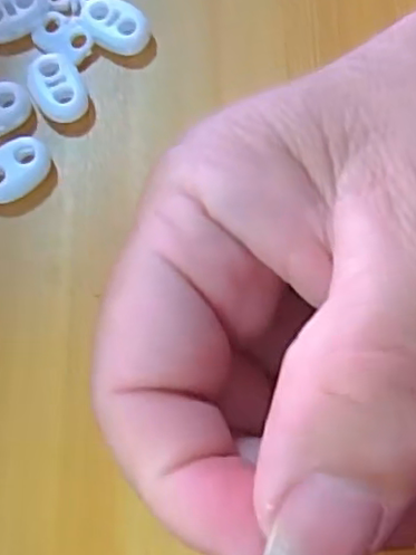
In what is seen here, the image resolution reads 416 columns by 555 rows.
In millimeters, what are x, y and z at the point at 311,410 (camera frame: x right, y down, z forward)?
(13, 17, 92)

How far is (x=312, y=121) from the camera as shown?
114 mm

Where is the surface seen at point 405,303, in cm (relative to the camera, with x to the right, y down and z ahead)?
(2.6, 0.3, 9.4)

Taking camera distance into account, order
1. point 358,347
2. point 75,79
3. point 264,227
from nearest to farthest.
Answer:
point 358,347 < point 264,227 < point 75,79

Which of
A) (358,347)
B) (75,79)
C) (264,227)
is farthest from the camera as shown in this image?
(75,79)

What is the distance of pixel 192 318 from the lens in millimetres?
111

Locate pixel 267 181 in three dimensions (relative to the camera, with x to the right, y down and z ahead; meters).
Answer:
(0.009, -0.015, 0.112)

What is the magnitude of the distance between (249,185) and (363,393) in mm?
39

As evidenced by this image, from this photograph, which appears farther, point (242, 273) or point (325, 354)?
point (242, 273)

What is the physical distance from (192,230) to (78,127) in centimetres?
10.7

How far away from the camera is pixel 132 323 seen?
0.359 ft

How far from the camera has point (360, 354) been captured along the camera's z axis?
0.091 m

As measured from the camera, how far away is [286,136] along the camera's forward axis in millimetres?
114

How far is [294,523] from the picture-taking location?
0.095 m

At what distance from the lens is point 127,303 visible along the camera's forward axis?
0.111m

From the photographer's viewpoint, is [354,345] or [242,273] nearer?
[354,345]

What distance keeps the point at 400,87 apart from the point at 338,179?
19 millimetres

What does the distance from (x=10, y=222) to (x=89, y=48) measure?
0.059 meters

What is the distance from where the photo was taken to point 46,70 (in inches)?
8.02

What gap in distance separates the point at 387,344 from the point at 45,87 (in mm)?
145

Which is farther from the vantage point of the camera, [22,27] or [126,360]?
[22,27]

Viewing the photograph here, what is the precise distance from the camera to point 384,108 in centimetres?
11.2
